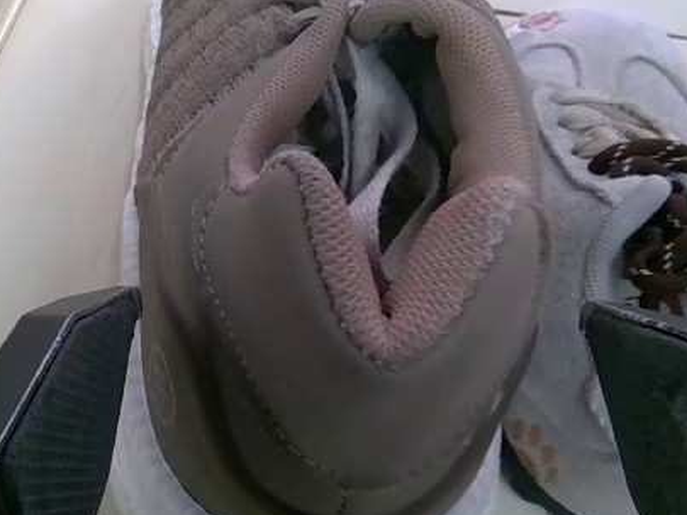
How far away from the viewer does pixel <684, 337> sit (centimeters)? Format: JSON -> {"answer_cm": 8.2}
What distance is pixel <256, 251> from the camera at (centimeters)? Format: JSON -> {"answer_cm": 7.6}
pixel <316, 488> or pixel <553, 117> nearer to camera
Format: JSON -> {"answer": "pixel <316, 488>"}
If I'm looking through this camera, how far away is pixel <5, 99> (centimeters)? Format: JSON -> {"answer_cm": 21.0}
